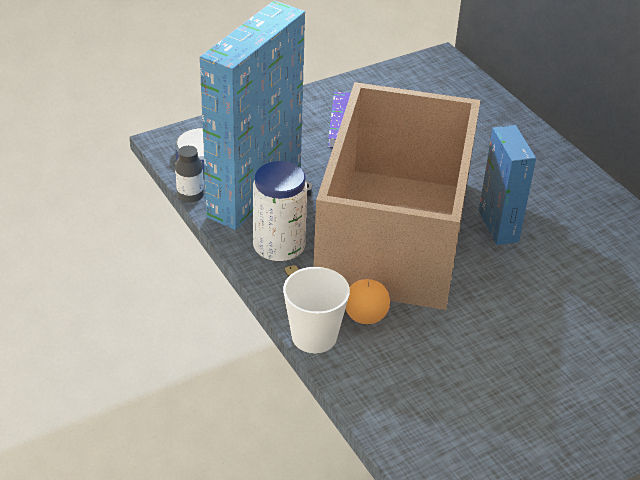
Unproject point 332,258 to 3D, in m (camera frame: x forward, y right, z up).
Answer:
(1.619, 0.018, -0.027)

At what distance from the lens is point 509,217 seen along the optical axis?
1.716 metres

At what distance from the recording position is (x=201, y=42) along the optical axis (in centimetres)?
352.5

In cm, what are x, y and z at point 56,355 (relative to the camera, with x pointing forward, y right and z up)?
(252.4, -59.4, -26.0)

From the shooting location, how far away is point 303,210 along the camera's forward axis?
1.660 m

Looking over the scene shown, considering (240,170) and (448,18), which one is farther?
(448,18)

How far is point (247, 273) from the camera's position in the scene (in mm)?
1684

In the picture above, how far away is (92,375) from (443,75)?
102.9 cm

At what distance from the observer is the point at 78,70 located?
3.384m

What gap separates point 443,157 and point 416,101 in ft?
0.374

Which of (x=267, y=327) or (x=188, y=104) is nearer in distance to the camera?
(x=267, y=327)

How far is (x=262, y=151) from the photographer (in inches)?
68.20

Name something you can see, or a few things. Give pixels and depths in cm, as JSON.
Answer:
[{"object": "bottle", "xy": [189, 175], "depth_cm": 176.6}, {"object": "jar", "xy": [279, 211], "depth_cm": 163.3}]

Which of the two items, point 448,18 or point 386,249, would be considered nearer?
point 386,249

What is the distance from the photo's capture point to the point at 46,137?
10.265ft

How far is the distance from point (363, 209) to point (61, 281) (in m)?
1.351

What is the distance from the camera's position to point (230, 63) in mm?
1566

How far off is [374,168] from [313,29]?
1835 mm
